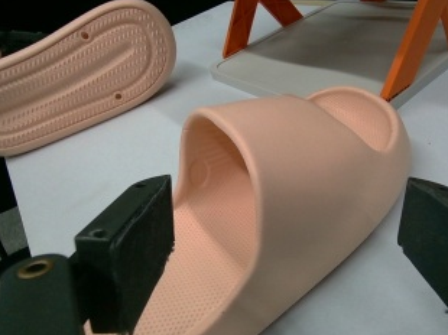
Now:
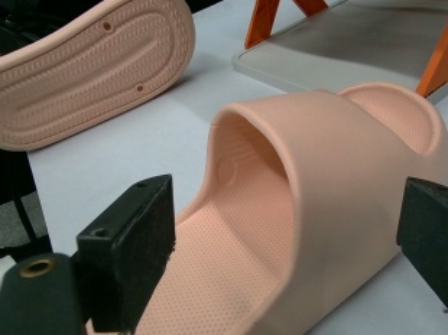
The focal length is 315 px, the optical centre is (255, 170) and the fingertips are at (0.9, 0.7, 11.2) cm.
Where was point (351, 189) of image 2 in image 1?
[311, 185]
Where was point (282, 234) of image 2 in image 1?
[253, 232]
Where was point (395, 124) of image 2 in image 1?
[359, 126]
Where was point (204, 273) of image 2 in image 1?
[177, 269]
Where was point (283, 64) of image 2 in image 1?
[259, 72]
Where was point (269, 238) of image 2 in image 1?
[241, 236]
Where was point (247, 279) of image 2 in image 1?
[218, 273]
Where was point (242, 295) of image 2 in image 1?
[212, 287]
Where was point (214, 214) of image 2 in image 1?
[188, 215]
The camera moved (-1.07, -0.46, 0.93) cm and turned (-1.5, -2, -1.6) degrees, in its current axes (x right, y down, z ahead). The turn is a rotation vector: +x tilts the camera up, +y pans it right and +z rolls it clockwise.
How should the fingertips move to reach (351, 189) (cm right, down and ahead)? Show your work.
Match in image 1: (311, 185)
Lens distortion: small
With the camera's turn undone = (311, 185) rotated by (1.5, 2, 1.6) degrees = (322, 179)
Shift in x = 322 - 351 = -29 px
Pixels from centre = 322 - 255 = 67 px
Depth = (focal length * move right - pixels from centre * move ahead) / shift = (315 * (-1.07) - 67 * 0.93) / (-29) = (-337.05 - 62.31) / (-29) = -399.36 / (-29) = 13.8 cm
Right of the camera = (x - centre x) * depth / focal length = (351 - 255) * 13.8 / 315 = 4.2 cm
Down from the camera = (y - centre y) * depth / focal length = (189 - 170) * 13.8 / 315 = 0.8 cm
Offset = (right, down, depth) - fingertips = (4.2, 0.8, 13.8) - (0.9, 0.7, 11.2) = (3.3, 0.1, 2.6) cm
If I closed now, would that point be between the fingertips? no
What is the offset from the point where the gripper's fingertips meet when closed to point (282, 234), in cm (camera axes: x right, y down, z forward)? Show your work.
Match in image 1: (253, 232)
Lens distortion: small
With the camera's turn undone = (253, 232) rotated by (1.5, 2, 1.6) degrees = (262, 224)
Shift in x = 262 - 282 = -20 px
Pixels from centre = 262 - 255 = 7 px
Depth = (focal length * move right - pixels from centre * move ahead) / shift = (315 * (-1.07) - 7 * 0.93) / (-20) = (-337.05 - 6.51) / (-20) = -343.56 / (-20) = 17.2 cm
Right of the camera = (x - centre x) * depth / focal length = (282 - 255) * 17.2 / 315 = 1.5 cm
Down from the camera = (y - centre y) * depth / focal length = (234 - 170) * 17.2 / 315 = 3.5 cm
Offset = (right, down, depth) - fingertips = (1.5, 3.5, 17.2) - (0.9, 0.7, 11.2) = (0.6, 2.8, 6.0) cm
If I closed now, would that point be between the fingertips? no
